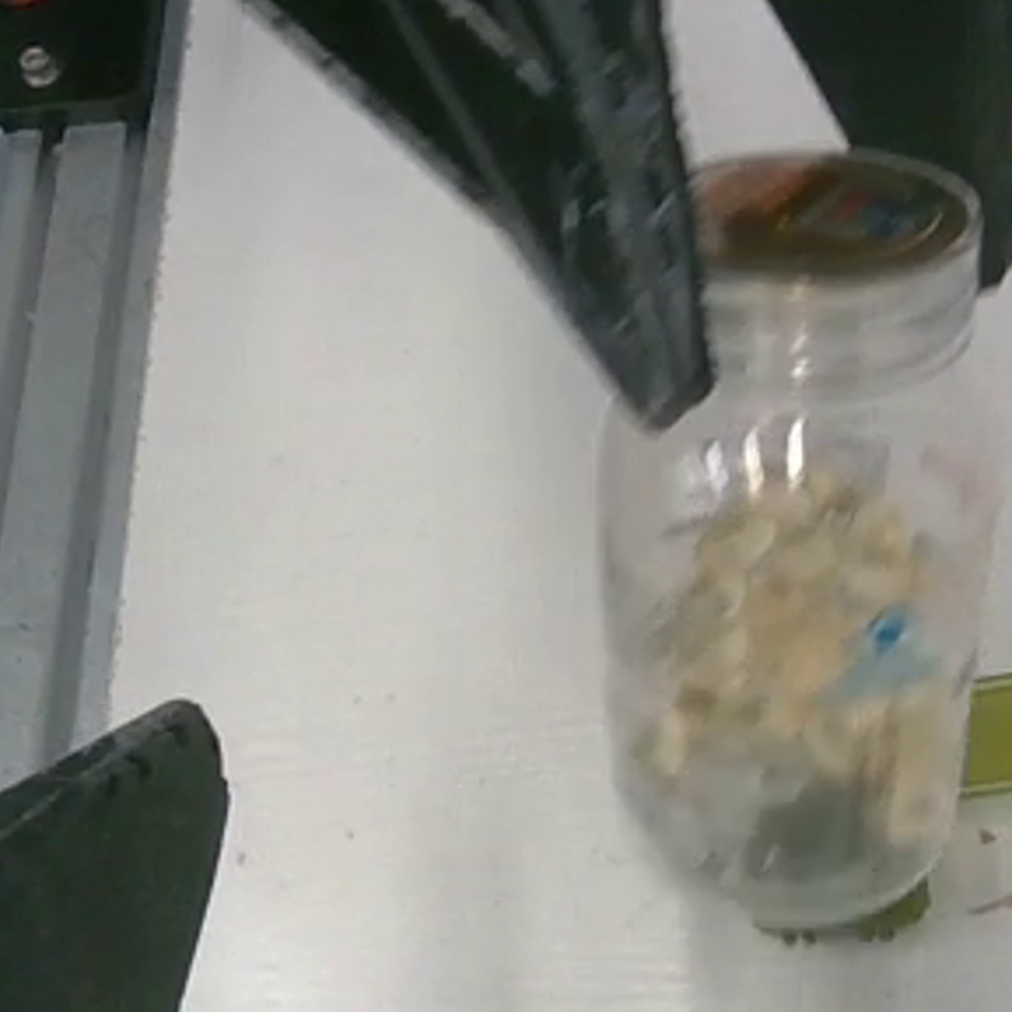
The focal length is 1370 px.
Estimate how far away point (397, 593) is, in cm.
38.0
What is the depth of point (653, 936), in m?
0.337
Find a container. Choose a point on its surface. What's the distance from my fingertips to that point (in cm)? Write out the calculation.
Where the fingertips would meet: pixel (626, 735), depth ≈ 14.9 cm
Container: pixel (800, 530), depth ≈ 15.1 cm
Forward = object depth - fingertip depth = 15.1 - 14.9 = 0.2 cm
Right of the fingertips ≈ 1.9 cm
Down from the fingertips ≈ -2.2 cm
Straight-line distance = √(forward² + right² + down²) = √(0.2² + 1.9² + (-2.2)²) = 2.9 cm
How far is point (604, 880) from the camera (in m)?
0.343
